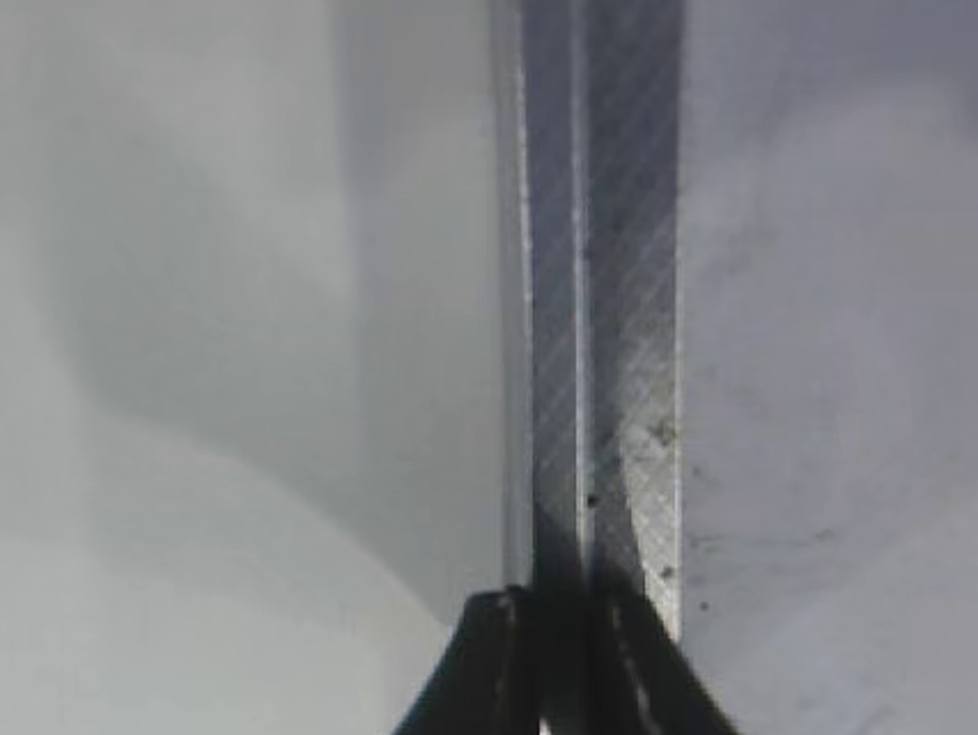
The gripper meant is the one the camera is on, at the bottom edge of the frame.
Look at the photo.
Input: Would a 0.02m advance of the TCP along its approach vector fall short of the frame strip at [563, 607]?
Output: No.
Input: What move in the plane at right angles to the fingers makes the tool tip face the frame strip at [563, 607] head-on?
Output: Left by 0.000m; up by 0.008m.
